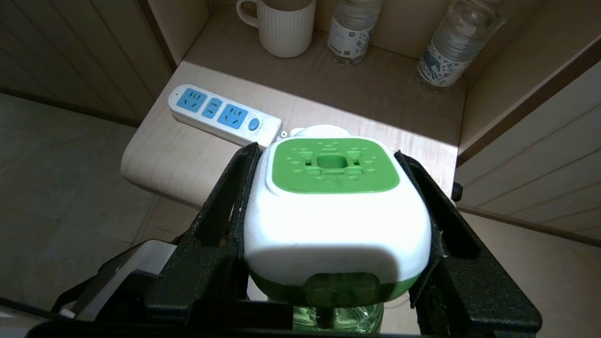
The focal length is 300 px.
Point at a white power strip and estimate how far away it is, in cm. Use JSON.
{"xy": [203, 109], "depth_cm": 43.6}
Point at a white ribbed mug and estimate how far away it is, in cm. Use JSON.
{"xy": [282, 21], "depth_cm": 45.0}
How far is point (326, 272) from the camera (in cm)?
7.4
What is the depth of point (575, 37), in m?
0.27
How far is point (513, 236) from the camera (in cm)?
123.3
